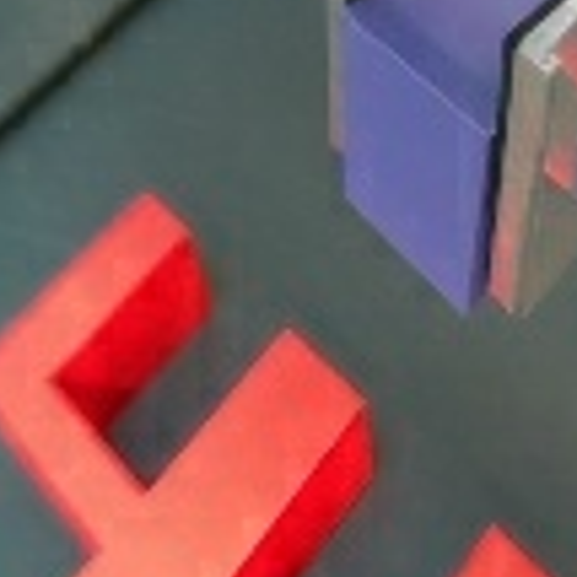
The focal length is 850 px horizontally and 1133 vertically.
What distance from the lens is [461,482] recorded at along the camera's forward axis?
24.3 centimetres

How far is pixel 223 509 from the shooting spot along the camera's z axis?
0.218 meters

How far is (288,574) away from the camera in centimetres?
23.1

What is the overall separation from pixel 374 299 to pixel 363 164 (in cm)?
12.7

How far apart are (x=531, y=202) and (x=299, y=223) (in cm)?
17.7

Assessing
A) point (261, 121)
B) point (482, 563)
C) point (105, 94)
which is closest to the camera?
point (482, 563)

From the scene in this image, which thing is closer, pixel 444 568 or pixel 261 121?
pixel 444 568

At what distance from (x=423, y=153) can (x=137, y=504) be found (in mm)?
119

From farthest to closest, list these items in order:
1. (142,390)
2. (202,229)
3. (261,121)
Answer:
(261,121), (202,229), (142,390)

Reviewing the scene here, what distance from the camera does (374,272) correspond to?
0.933 ft

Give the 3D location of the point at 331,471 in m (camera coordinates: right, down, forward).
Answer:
(0.012, 0.037, 0.227)

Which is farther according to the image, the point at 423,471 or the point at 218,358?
the point at 218,358

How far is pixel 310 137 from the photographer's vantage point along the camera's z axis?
12.53 inches

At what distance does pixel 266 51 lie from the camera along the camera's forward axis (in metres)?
0.344

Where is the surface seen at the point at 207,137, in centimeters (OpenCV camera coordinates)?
(-2.9, -4.2, 32.6)

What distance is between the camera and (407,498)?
0.799ft

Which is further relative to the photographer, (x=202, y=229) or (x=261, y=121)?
(x=261, y=121)

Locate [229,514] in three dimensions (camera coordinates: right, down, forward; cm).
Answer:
(-1.5, 4.3, 21.7)

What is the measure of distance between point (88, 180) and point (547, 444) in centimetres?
18.2

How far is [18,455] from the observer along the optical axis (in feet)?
0.895

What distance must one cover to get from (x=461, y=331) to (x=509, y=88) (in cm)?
14.1

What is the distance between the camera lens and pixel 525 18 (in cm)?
14.0

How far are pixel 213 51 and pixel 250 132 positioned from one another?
0.131ft
